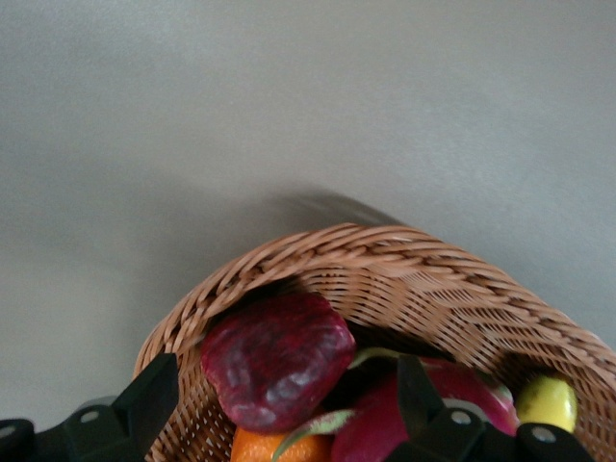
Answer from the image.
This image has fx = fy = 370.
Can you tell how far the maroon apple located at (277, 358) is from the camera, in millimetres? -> About 183 millimetres.
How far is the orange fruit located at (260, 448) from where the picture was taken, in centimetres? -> About 21.1 centimetres.
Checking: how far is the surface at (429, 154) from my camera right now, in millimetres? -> About 234 millimetres.
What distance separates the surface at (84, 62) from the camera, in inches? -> About 8.2 inches.
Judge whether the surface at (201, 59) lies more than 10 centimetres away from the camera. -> Yes.
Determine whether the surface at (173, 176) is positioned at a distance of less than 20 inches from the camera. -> Yes.
